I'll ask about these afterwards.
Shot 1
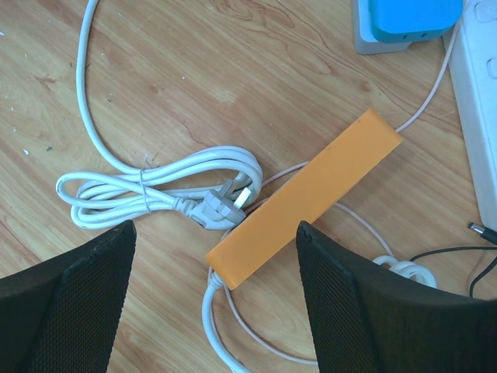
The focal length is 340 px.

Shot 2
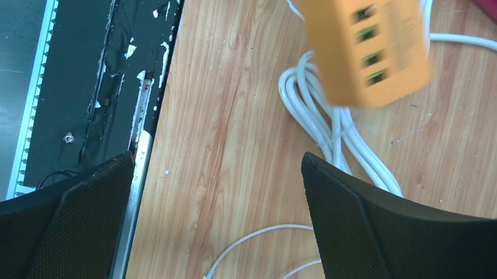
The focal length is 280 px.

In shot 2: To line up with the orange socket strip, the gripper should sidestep right.
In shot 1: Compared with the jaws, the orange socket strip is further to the right in the image.
